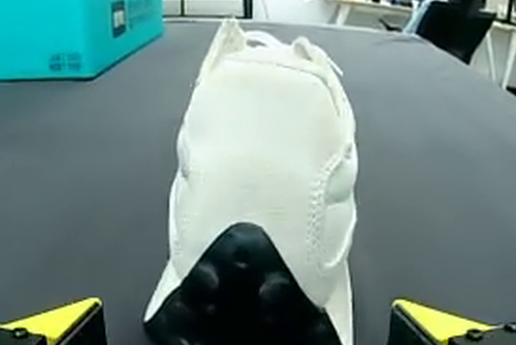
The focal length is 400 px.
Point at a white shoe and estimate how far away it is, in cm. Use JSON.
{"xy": [266, 142], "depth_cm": 11.3}
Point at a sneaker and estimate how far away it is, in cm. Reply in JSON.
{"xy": [262, 208], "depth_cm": 11.4}
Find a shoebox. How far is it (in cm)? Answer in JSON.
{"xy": [74, 25], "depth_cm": 47.5}
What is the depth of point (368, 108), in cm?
44.3
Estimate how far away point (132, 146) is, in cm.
33.2
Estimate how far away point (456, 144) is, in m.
0.362
